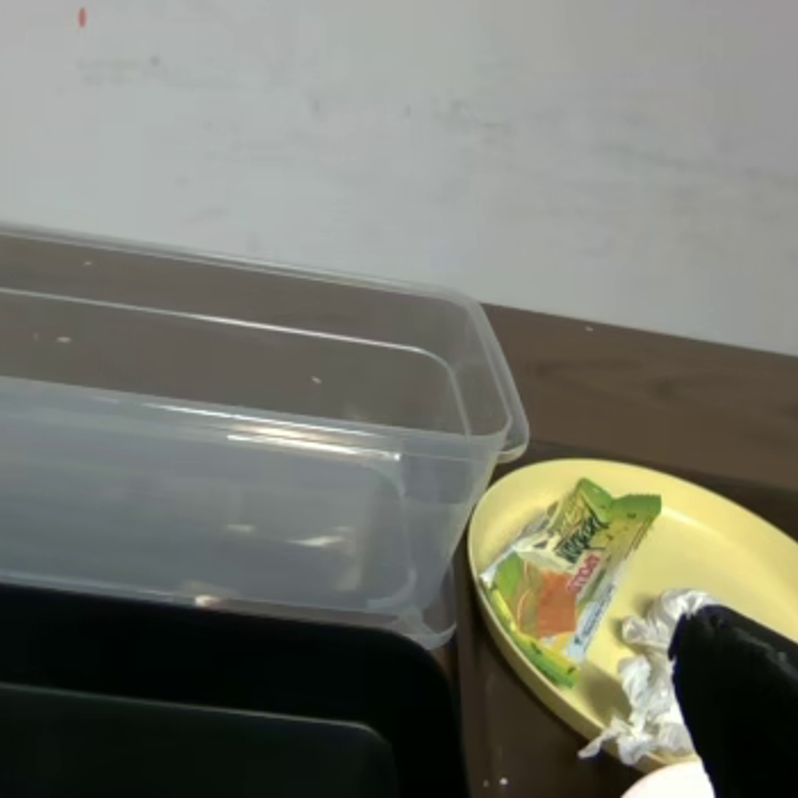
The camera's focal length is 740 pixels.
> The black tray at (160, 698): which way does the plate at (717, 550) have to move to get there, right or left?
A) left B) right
A)
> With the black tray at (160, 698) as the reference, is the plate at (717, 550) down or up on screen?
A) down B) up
B)
